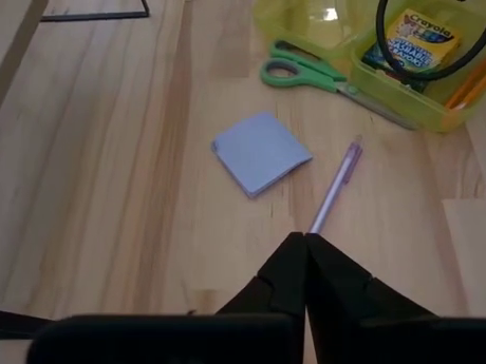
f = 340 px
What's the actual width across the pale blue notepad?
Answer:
7.4 cm
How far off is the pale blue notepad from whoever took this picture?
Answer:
33.8 cm
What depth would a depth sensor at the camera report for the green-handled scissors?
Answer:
38.8 cm
